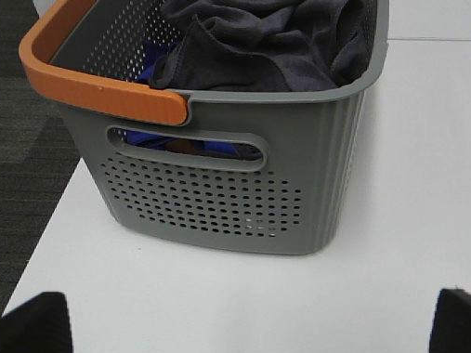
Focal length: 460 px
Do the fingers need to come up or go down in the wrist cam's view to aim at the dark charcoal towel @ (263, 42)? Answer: up
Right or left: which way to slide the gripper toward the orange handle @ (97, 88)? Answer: left
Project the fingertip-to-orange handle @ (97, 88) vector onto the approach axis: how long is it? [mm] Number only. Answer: 208
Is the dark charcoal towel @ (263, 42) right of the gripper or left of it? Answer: right
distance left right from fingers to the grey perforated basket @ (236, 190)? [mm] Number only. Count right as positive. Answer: -9
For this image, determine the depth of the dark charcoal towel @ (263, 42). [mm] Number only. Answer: 510
